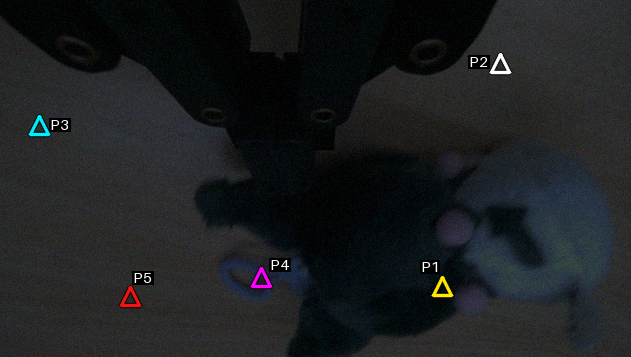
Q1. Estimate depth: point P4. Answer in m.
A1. 0.160

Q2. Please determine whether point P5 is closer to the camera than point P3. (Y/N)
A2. N

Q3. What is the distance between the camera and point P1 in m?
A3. 0.103

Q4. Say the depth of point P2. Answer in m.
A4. 0.116

